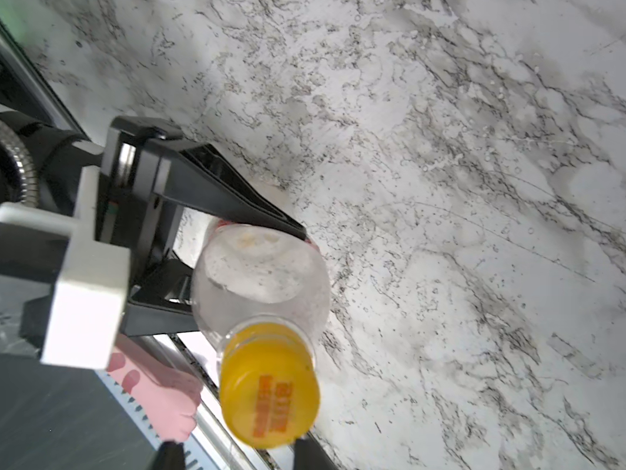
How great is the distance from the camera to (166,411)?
31.4cm

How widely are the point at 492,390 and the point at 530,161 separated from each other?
0.20 metres

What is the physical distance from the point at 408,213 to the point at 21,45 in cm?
38.1

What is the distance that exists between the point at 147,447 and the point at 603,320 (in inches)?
17.53

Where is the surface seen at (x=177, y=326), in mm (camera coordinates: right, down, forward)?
(-69, 43, 191)

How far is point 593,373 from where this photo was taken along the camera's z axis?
0.42m

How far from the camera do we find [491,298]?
39.9cm

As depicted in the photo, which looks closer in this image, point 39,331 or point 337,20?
point 39,331

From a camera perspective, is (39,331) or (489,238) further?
(489,238)

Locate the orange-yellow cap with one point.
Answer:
[269,382]

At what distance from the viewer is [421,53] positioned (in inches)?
14.64

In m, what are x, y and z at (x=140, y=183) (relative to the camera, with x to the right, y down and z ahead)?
(-0.077, -0.021, 0.166)

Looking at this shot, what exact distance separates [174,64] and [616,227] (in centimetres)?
42.0

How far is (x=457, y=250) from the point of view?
0.39 metres

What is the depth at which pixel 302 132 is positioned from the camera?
36.2 cm

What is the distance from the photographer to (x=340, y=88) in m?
0.36

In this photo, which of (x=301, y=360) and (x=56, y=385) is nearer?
(x=301, y=360)

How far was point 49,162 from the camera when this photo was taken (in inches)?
6.91
